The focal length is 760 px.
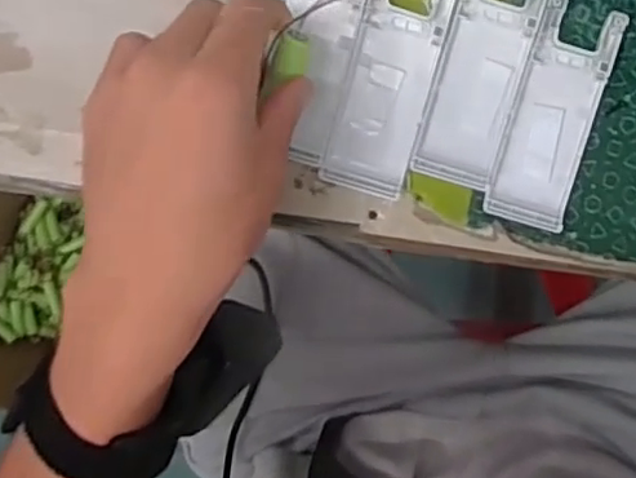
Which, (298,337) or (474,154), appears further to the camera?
(298,337)

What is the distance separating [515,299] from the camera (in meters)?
1.087

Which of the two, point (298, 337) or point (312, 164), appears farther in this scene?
point (298, 337)

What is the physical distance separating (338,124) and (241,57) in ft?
0.296

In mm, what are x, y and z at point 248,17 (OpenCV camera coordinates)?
(-24, -82, 284)

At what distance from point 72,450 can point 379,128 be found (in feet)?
0.590

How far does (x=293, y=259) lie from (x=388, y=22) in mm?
272

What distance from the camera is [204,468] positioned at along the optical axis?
626 mm

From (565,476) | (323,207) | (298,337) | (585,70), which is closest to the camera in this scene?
(585,70)

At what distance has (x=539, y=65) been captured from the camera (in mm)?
340

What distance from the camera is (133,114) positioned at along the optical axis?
0.274 metres

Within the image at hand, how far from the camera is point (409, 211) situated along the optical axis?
36.6 cm

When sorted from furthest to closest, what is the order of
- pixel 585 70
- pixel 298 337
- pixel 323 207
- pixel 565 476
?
pixel 298 337 → pixel 565 476 → pixel 323 207 → pixel 585 70

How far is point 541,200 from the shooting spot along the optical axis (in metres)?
0.349

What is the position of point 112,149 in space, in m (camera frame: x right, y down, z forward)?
(-0.068, -0.032, 0.280)

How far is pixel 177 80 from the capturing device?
0.270m

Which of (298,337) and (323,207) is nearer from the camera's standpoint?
(323,207)

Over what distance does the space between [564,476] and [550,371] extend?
80mm

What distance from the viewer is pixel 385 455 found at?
524mm

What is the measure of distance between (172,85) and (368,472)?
336 mm

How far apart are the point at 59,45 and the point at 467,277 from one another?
82.0 centimetres

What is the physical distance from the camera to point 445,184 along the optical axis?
1.180ft

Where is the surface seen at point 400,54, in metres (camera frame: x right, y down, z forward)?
(0.039, -0.086, 0.348)
